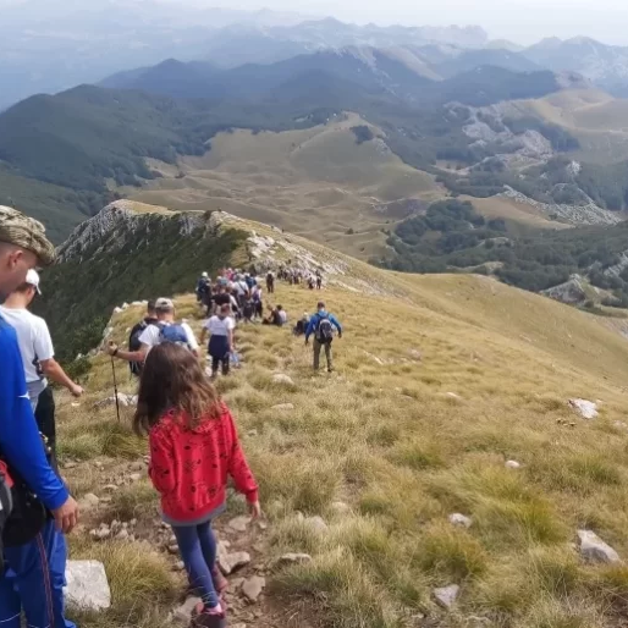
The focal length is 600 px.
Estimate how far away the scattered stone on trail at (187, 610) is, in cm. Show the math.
Edge pixels: (194, 596), (177, 627)
Physical span ≈ 33.2 cm
Span in pixels = √((194 − 177)² + (627 − 596)²) = 35 px
Depth = focal length × physical span ÷ span in pixels = 600 × 33.2 ÷ 35 = 569.1 cm
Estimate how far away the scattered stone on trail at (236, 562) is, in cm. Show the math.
Edge pixels: (219, 567), (249, 553)
Physical span ≈ 35.4 cm
Span in pixels = √((249 − 219)² + (567 − 553)²) = 33 px
Depth = focal length × physical span ÷ span in pixels = 600 × 35.4 ÷ 33 = 643.6 cm
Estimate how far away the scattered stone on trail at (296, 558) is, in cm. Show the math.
Edge pixels: (276, 560), (311, 556)
Physical span ≈ 37.4 cm
Span in pixels = √((311 − 276)² + (560 − 556)²) = 35 px
Depth = focal length × physical span ÷ span in pixels = 600 × 37.4 ÷ 35 = 641.1 cm
